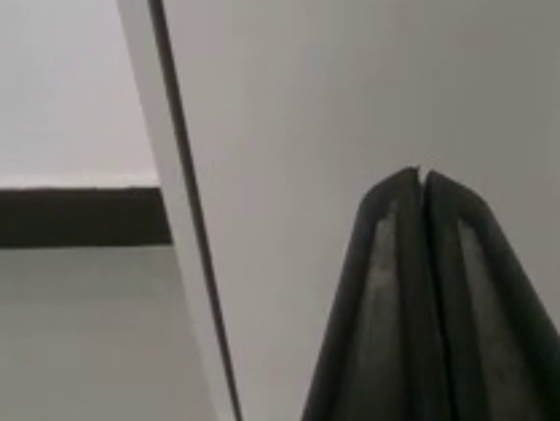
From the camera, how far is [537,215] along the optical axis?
11.67 inches

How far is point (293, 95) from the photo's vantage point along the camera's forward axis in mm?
256

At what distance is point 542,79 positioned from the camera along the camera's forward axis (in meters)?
0.250

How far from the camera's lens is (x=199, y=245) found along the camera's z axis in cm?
30.5

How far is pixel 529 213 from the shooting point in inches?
11.62

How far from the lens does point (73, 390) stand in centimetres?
60.0

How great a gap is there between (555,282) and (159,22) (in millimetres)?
180

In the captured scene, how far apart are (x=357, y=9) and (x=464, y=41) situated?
0.032 metres

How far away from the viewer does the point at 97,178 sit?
623 millimetres

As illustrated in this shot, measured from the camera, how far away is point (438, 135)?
268 mm

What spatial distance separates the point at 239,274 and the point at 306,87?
0.092 m

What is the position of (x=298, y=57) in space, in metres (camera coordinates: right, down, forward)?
(0.006, -0.043, 0.246)

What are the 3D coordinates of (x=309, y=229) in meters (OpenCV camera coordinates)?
(0.010, 0.006, 0.301)

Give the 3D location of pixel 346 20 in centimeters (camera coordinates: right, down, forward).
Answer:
(1.8, -5.1, 23.6)

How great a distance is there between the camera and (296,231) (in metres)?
0.302
